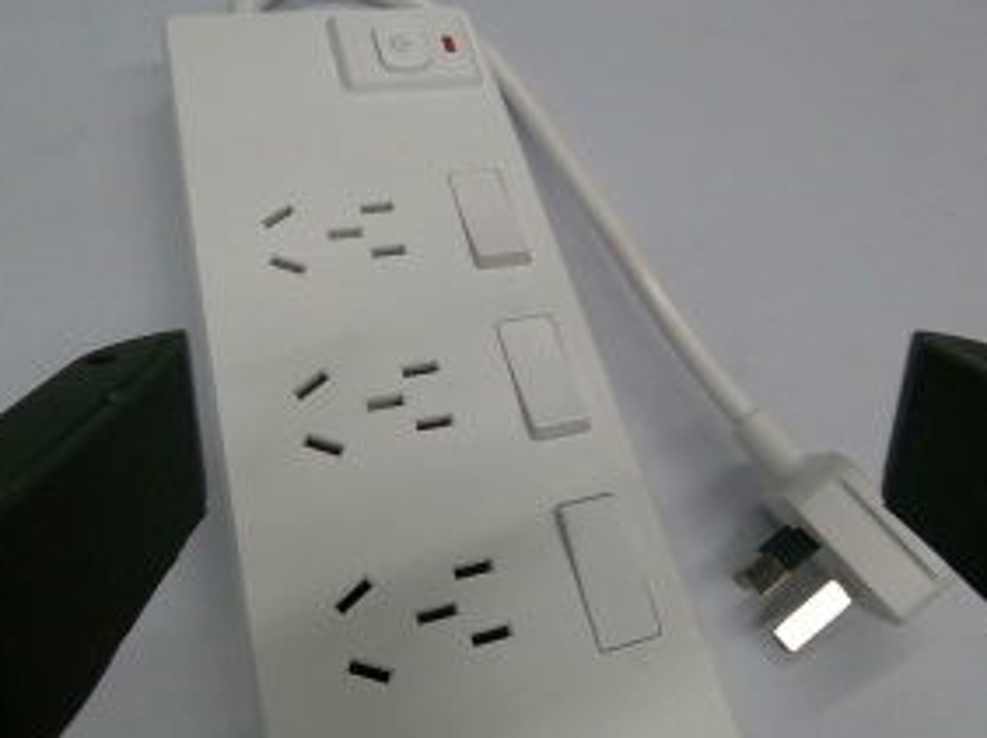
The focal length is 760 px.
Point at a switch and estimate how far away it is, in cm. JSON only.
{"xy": [547, 389], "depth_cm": 16.7}
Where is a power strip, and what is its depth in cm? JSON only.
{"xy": [481, 645], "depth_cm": 14.1}
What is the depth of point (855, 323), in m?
0.228
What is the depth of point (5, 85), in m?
0.208
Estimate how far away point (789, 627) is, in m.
0.172
